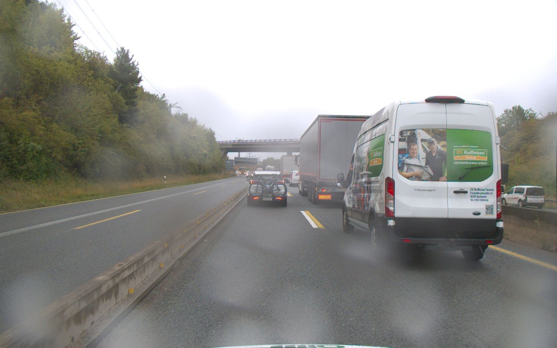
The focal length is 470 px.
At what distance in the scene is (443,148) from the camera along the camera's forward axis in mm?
7589

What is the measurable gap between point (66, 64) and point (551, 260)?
125 feet

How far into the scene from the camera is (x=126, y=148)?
37.7 m

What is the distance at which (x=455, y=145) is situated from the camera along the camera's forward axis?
7.59 m

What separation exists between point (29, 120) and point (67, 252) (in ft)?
62.4

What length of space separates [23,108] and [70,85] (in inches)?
434

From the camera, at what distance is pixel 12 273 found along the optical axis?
5.19 meters

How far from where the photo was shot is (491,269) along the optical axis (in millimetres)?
7694

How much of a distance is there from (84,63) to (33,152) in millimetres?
20526

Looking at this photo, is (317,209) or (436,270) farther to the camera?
(317,209)

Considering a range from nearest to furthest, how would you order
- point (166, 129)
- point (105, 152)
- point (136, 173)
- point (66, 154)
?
point (66, 154) → point (105, 152) → point (136, 173) → point (166, 129)

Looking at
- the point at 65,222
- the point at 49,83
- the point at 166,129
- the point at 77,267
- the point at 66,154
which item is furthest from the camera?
the point at 166,129

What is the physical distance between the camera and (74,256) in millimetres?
8275

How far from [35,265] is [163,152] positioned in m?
51.8

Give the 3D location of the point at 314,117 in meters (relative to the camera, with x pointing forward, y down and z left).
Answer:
(20.54, -2.25, -1.39)

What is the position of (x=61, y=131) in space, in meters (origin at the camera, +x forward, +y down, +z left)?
(27.92, -2.26, 13.21)

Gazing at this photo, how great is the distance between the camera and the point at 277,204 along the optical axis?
65.2ft

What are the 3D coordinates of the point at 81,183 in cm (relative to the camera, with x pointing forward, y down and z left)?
(3041, 78, 1312)

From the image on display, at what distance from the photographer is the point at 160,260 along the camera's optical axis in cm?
665

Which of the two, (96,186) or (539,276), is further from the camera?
(96,186)

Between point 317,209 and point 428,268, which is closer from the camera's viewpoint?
point 428,268

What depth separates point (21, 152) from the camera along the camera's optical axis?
23.9 metres

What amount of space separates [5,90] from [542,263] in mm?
29436
